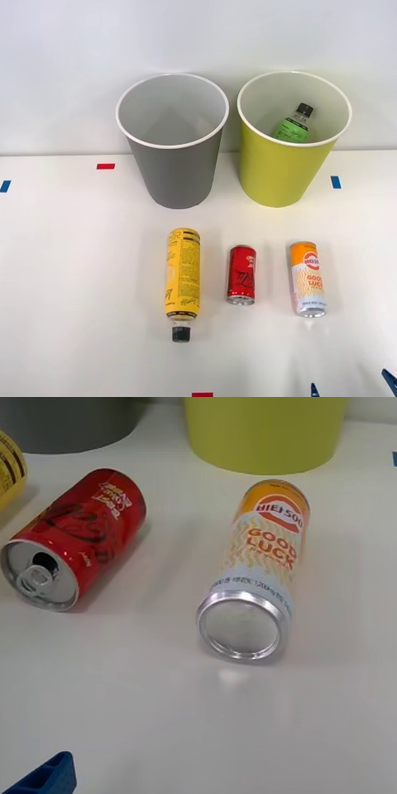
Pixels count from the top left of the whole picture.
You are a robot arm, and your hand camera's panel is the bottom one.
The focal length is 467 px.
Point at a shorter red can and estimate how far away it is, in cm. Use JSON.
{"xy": [74, 534], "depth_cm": 28.0}
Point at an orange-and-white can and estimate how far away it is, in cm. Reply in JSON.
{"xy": [260, 567], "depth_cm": 25.6}
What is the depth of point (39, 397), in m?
0.423
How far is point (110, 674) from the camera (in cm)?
26.3
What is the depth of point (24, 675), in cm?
26.0
